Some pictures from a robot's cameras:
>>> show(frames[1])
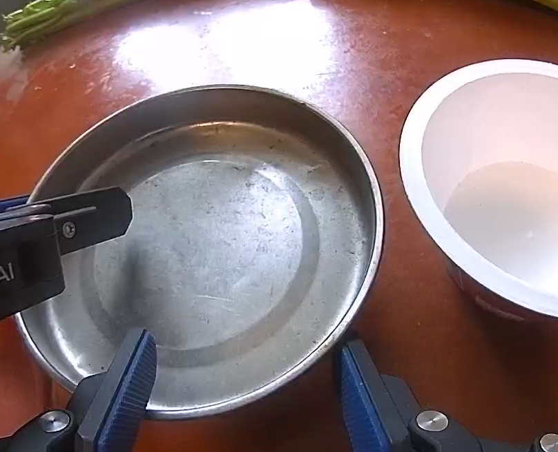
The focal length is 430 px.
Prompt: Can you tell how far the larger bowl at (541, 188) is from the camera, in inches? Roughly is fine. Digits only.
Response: 7

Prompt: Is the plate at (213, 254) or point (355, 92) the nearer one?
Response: plate at (213, 254)

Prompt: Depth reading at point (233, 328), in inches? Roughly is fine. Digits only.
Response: 5

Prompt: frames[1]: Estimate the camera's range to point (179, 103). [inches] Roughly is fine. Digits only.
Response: 7

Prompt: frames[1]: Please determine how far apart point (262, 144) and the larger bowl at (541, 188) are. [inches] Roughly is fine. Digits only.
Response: 5

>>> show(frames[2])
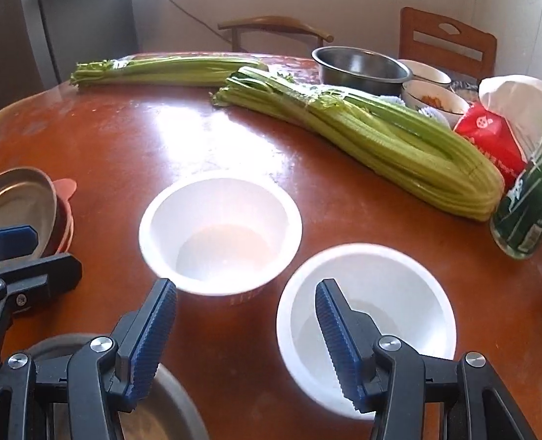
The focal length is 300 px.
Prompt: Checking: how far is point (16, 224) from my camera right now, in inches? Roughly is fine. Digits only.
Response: 8

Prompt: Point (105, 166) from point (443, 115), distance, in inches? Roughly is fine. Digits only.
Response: 17

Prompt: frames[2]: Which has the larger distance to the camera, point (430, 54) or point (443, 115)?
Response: point (430, 54)

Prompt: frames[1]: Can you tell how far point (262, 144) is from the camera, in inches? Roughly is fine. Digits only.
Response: 7

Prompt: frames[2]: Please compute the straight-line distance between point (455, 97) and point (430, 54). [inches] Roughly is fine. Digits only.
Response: 27

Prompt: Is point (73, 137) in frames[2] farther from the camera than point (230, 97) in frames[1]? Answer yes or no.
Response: Yes.

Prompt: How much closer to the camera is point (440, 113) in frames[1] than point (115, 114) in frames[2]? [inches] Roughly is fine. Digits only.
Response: 10

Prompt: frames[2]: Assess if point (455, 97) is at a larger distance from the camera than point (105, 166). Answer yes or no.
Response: Yes.

